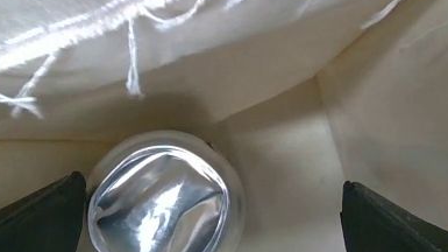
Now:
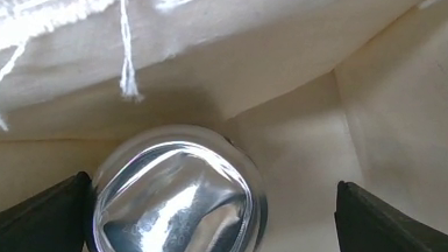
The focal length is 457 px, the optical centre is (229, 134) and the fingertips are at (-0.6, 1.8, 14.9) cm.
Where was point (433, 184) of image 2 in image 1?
[404, 178]
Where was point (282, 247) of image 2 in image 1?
[269, 245]
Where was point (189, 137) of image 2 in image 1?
[174, 141]
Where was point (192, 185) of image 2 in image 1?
[176, 184]
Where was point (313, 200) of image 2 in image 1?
[298, 198]
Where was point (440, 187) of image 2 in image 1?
[410, 180]
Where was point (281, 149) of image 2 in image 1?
[267, 150]
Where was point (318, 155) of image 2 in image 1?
[301, 155]
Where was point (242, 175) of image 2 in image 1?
[220, 175]
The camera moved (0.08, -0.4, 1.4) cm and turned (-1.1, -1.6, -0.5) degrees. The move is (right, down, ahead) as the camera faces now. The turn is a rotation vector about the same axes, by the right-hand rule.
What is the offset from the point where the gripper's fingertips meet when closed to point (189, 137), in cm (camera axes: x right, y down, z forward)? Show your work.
Same point in image 1: (174, 141)
Lens distortion: small
Without the rotation = (174, 141) rotated by (1.1, 1.6, 0.5) degrees = (187, 132)
Parallax in y = 132 - 137 = -5 px, too small to triangulate
Estimated depth ≈ 13.6 cm
Right of the camera = (x - centre x) * depth / focal length = (189 - 229) * 13.6 / 457 = -1.2 cm
Down from the camera = (y - centre y) * depth / focal length = (137 - 134) * 13.6 / 457 = 0.1 cm
Offset = (right, down, depth) - fingertips = (-1.2, 0.1, 13.6) - (-0.6, 1.8, 14.9) = (-0.6, -1.7, -1.3) cm
Between the fingers? no
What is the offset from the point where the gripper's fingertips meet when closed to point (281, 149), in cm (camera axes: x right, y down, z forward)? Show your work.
Same point in image 1: (267, 150)
Lens distortion: small
Without the rotation = (267, 150) rotated by (1.1, 1.6, 0.5) degrees = (280, 142)
Parallax in y = 142 - 149 = -7 px, too small to triangulate
Estimated depth ≈ 28.1 cm
Right of the camera = (x - centre x) * depth / focal length = (281 - 229) * 28.1 / 457 = 3.2 cm
Down from the camera = (y - centre y) * depth / focal length = (149 - 134) * 28.1 / 457 = 0.9 cm
Offset = (right, down, depth) - fingertips = (3.2, 0.9, 28.1) - (-0.6, 1.8, 14.9) = (3.8, -0.9, 13.2) cm
Between the fingers? no
